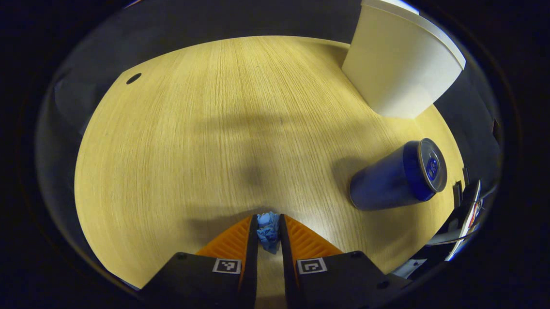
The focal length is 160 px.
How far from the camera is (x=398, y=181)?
96mm

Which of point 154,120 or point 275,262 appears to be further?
point 154,120

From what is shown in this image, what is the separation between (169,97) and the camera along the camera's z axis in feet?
0.686

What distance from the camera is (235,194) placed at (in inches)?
6.30

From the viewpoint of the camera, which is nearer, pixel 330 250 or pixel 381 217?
pixel 330 250

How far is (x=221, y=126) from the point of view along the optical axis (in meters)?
0.193

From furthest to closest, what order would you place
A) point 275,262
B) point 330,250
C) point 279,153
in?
point 279,153, point 275,262, point 330,250

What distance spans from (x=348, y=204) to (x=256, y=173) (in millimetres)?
120

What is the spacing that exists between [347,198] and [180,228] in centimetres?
20.4

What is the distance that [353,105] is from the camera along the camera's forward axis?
0.236 m

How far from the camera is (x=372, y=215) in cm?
16.2

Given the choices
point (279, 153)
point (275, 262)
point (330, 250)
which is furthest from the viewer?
point (279, 153)

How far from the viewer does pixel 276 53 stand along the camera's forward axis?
287mm

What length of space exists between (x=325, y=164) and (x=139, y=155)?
0.261m

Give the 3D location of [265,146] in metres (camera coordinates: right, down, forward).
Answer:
(-0.012, -0.011, 0.187)

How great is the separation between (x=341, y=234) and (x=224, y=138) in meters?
0.198

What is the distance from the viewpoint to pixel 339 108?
8.93 inches

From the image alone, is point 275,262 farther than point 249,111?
No

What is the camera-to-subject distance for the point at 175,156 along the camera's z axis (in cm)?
17.0

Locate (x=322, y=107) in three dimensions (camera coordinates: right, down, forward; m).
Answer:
(0.074, -0.084, 0.224)

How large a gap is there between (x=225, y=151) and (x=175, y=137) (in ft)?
0.262

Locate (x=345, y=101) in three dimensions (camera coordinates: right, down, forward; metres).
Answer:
(0.125, -0.104, 0.237)

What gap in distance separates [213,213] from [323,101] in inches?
9.43
